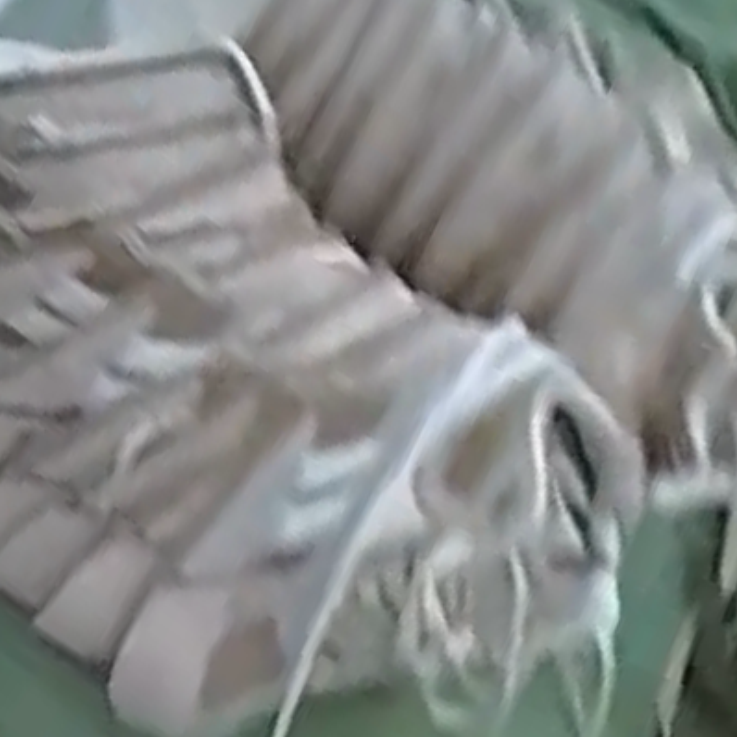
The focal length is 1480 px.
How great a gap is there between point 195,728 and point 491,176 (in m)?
0.29

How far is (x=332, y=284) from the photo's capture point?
23.90 inches

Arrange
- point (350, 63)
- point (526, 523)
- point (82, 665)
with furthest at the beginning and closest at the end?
point (350, 63), point (82, 665), point (526, 523)

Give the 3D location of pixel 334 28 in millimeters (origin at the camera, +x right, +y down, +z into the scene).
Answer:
(-19, -179, 786)

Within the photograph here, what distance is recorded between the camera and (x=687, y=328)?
62.0cm

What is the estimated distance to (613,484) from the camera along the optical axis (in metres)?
0.62

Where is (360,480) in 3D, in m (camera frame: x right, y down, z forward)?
(-0.003, 0.045, 0.586)

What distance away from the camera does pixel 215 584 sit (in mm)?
591

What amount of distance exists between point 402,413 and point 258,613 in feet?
0.32

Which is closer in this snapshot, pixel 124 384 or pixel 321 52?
pixel 124 384

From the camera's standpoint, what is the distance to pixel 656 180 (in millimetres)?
670

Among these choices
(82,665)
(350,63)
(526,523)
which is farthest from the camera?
(350,63)

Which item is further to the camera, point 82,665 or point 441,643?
point 82,665

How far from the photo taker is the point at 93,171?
611 millimetres

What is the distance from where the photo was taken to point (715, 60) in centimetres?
97.6

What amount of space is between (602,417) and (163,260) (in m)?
0.19

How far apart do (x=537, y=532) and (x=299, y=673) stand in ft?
0.36

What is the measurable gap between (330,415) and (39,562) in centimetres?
14.3

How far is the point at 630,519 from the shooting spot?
2.076 ft

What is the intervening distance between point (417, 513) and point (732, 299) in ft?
0.58

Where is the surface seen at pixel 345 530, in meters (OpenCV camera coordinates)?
(-0.009, 0.064, 0.582)

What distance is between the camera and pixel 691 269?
0.65 m
